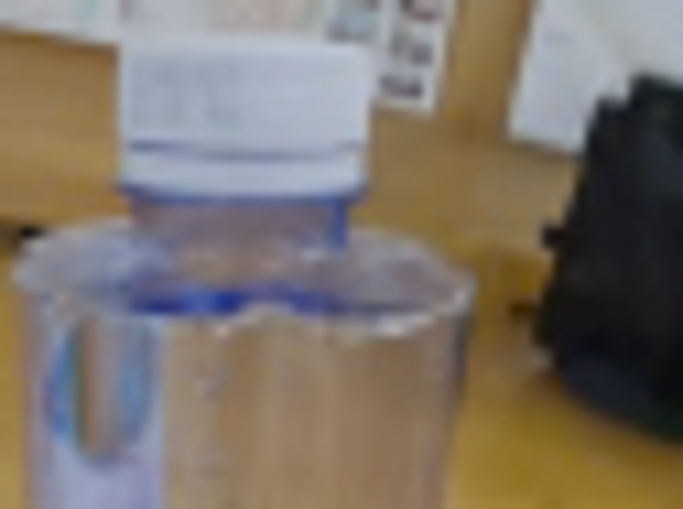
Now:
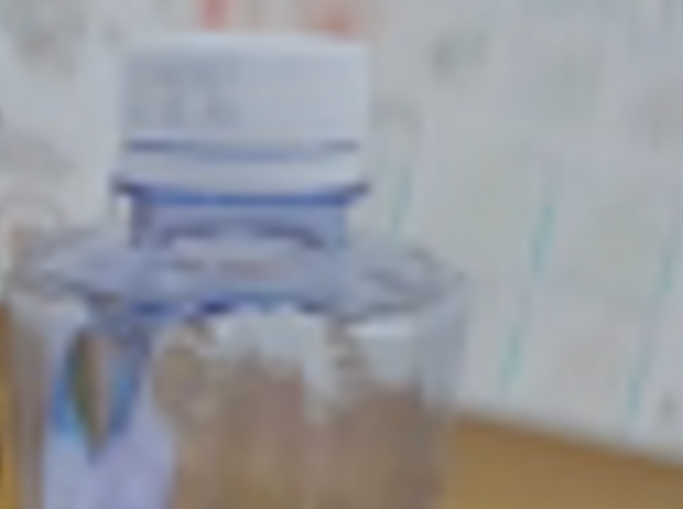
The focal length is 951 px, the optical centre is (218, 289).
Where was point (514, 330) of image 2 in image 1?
out of view
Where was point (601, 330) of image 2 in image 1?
out of view
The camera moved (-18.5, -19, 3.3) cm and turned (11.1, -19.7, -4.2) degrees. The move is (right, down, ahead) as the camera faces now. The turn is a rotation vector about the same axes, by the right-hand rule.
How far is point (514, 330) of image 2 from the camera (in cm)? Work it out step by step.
Match in image 1: out of view, so can't triangulate
Depth by eye ≈ 79.0 cm
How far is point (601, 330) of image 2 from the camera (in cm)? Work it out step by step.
Match in image 1: out of view, so can't triangulate
Depth by eye ≈ 78.1 cm
